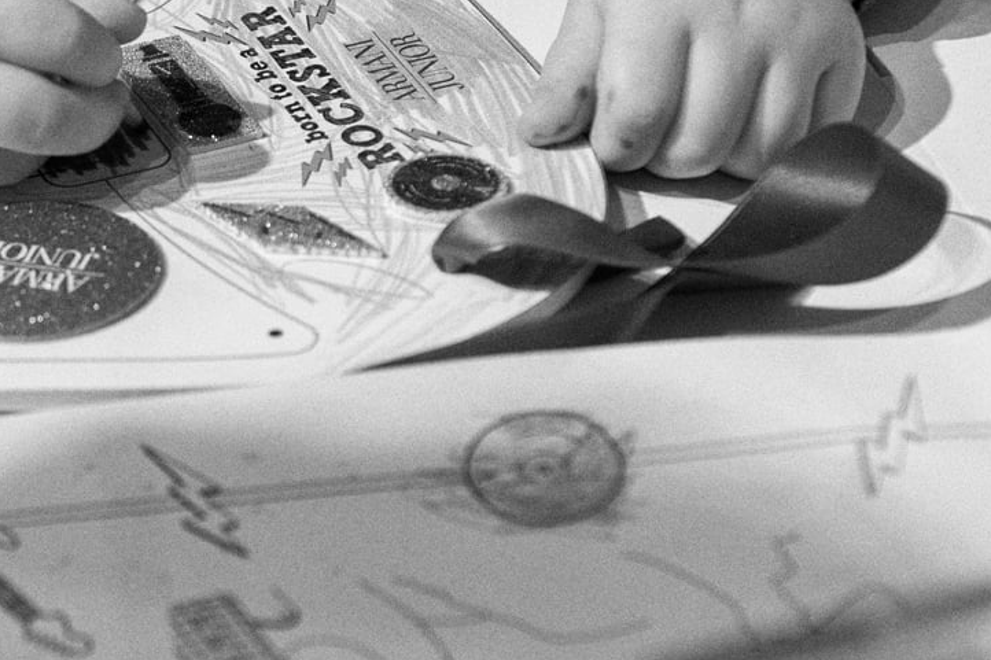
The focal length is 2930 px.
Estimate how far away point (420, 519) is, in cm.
58.3
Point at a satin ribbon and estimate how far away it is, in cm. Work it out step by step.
Location: (652, 258)
Endpoints: (387, 362), (945, 190)
Span in the image = sqrt((945 - 387)^2 + (362 - 190)^2) = 584 px
True span: about 13.0 cm
Depth = focal length * true span / span in the image = 2930 * 13.0 / 584 = 65.2 cm
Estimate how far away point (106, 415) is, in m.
0.607
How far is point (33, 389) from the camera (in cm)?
61.9
